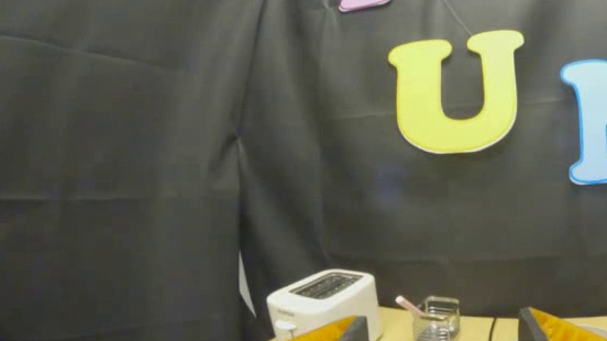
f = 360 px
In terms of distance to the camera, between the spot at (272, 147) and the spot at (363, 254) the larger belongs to the spot at (272, 147).
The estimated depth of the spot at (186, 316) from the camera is 896 millimetres.
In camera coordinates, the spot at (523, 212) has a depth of 665 millimetres.
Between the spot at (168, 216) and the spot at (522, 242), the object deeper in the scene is the spot at (168, 216).
